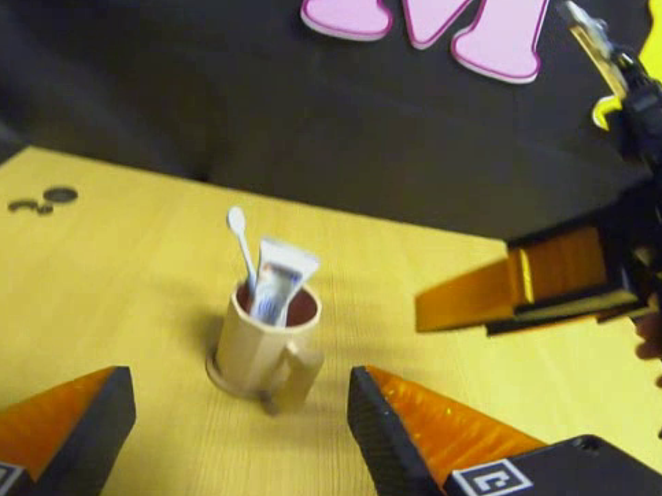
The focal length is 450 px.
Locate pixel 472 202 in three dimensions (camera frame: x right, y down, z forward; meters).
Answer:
(0.243, -0.081, 0.719)

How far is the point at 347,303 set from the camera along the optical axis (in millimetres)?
555

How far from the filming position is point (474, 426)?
117 mm

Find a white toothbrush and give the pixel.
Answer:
[239,229]

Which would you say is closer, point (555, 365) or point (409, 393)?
point (409, 393)

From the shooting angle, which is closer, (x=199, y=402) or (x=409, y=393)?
(x=409, y=393)

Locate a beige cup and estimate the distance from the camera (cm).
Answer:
(261, 348), 34.6 cm

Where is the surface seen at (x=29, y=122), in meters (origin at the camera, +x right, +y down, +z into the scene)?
(-0.488, -0.221, 0.564)

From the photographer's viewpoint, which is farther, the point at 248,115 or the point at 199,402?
the point at 248,115

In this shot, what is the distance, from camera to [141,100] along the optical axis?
1.854 ft

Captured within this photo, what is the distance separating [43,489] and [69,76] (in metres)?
0.654

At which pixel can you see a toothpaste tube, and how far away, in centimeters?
[281, 277], 33.1 centimeters

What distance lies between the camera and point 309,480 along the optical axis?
33.6 centimetres

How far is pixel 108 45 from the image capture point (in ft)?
1.614

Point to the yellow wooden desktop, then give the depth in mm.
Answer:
(3, 310), 360 mm

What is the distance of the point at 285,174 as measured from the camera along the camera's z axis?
2.233 ft

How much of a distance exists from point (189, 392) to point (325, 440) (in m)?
0.136

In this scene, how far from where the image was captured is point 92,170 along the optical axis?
24.92 inches

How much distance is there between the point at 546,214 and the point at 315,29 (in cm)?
54.7

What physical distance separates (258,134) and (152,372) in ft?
1.358

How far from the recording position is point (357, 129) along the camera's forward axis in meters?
0.623
